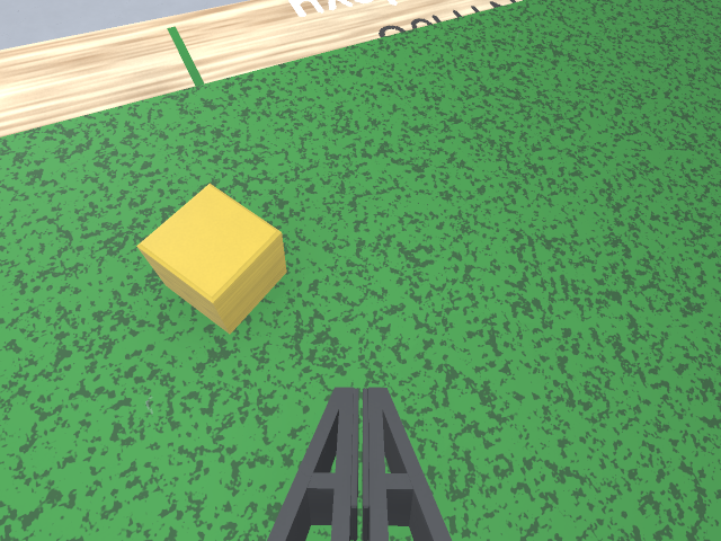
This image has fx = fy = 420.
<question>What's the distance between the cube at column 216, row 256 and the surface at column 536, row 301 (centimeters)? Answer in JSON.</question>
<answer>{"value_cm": 11.6}</answer>
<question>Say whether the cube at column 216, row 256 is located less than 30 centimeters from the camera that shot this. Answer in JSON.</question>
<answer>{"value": true}</answer>
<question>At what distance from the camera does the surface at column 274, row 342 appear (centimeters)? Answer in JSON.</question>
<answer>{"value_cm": 14.2}</answer>
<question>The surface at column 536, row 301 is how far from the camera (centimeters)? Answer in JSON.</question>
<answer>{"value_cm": 15.9}</answer>
